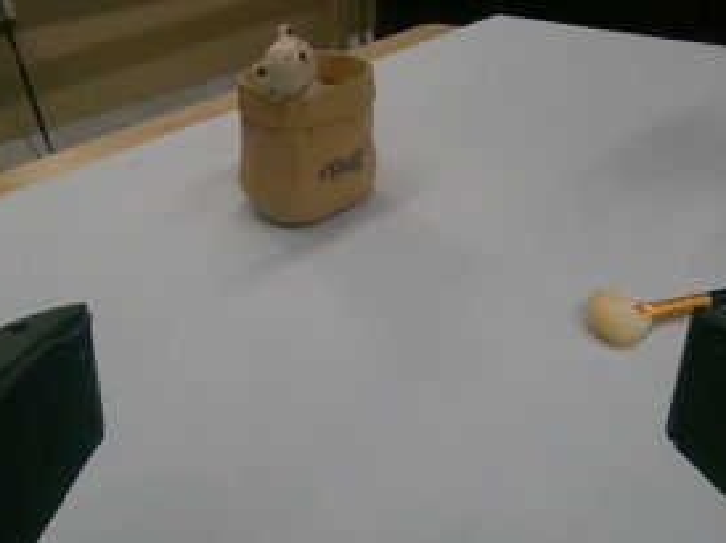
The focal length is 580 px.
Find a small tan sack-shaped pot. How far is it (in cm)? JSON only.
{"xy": [311, 141], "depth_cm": 30.9}
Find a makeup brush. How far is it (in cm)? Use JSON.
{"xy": [676, 308], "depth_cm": 25.4}
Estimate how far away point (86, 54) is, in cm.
148.2
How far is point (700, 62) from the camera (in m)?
0.496
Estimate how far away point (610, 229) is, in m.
0.315
